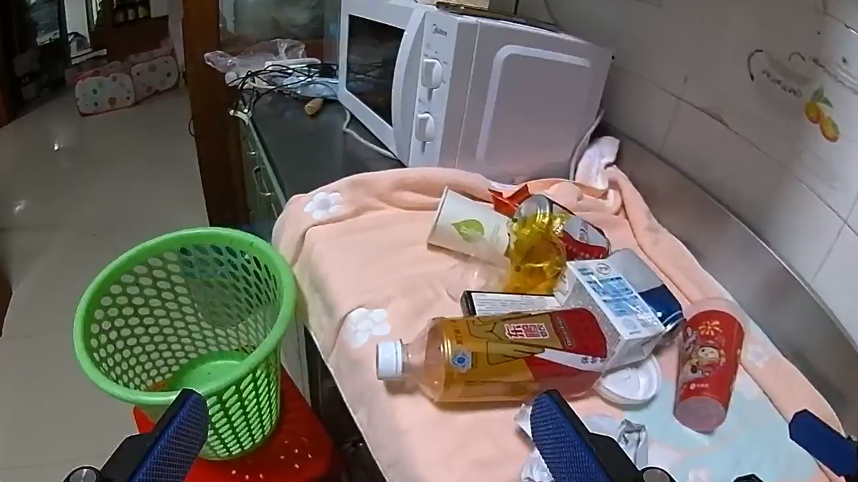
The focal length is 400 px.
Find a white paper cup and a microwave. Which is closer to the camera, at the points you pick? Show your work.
White paper cup: pixel (465, 225), depth ~ 40.1 cm
Microwave: pixel (502, 99), depth ~ 45.2 cm
Depths: 40.1 < 45.2
Closer: white paper cup
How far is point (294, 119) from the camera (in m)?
0.75
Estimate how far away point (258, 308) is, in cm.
54.6
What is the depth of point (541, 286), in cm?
38.1
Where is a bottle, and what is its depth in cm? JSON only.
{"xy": [523, 354], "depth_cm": 26.8}
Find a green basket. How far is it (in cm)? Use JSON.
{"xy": [194, 307], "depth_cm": 57.0}
